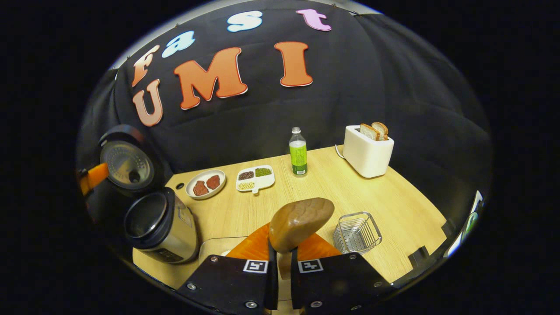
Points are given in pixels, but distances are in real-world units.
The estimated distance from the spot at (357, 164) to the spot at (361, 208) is 20 cm.
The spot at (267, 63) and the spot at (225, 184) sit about 64 cm from each other.
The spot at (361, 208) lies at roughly 34 cm from the camera.
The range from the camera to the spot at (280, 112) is 63 cm.
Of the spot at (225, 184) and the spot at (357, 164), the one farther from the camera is the spot at (225, 184).
